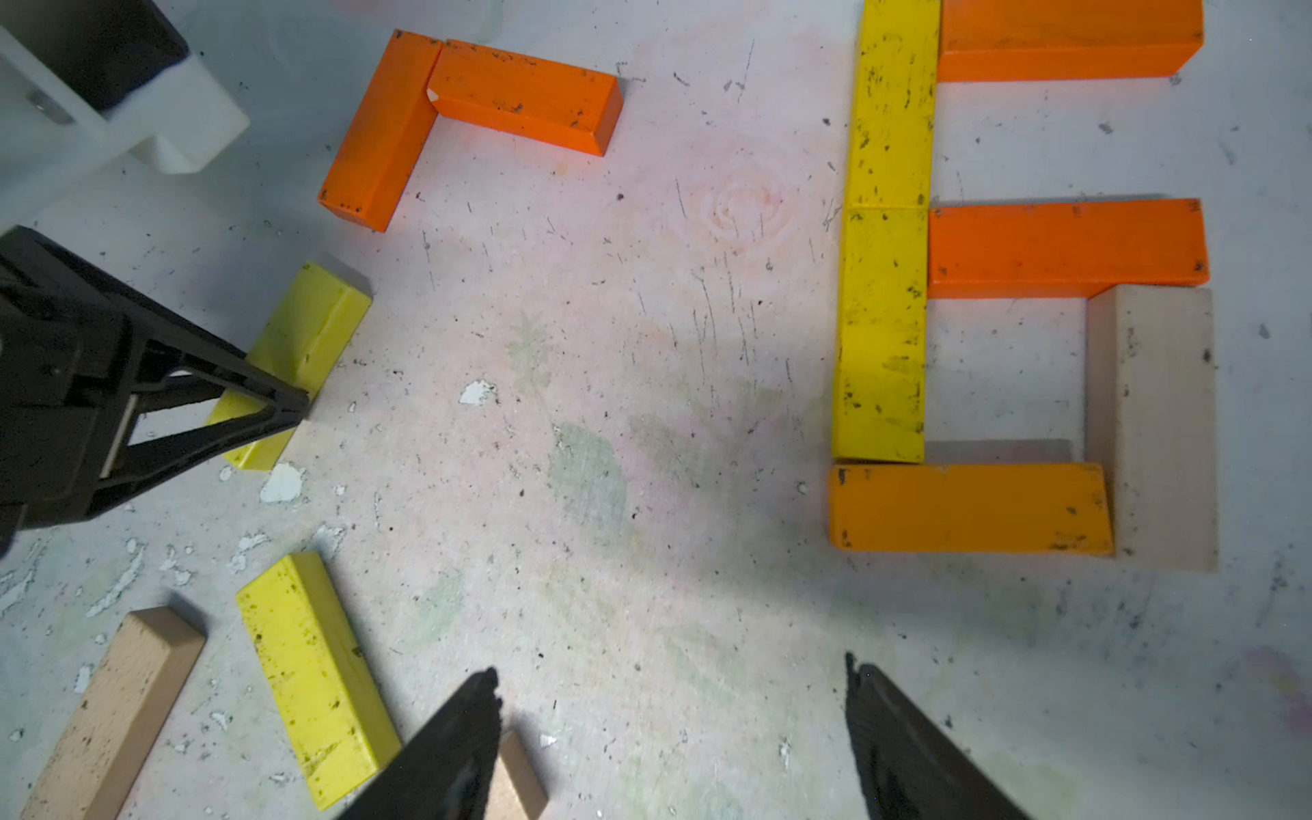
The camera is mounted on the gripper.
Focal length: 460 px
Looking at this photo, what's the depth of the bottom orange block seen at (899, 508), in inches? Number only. 6
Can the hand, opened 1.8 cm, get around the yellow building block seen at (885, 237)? Nope.
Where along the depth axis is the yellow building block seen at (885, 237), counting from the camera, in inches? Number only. 7
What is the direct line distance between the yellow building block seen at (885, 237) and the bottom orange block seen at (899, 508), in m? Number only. 0.09
